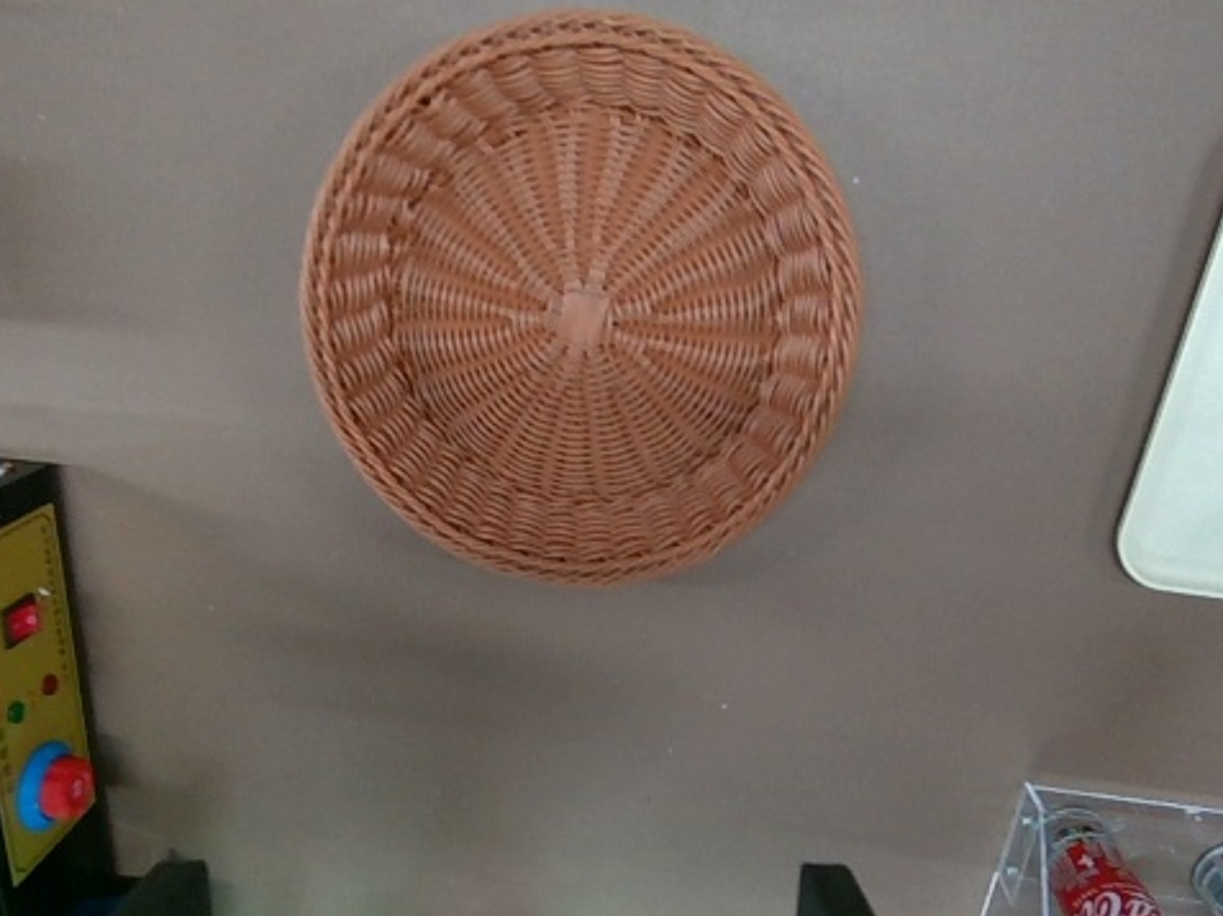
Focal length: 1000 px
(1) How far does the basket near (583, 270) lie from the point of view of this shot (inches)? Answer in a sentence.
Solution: Looking through the camera, the basket near (583, 270) is about 21.8in away.
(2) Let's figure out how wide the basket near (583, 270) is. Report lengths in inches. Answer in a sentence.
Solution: Side to side, the width of the basket near (583, 270) is about 11.4in.
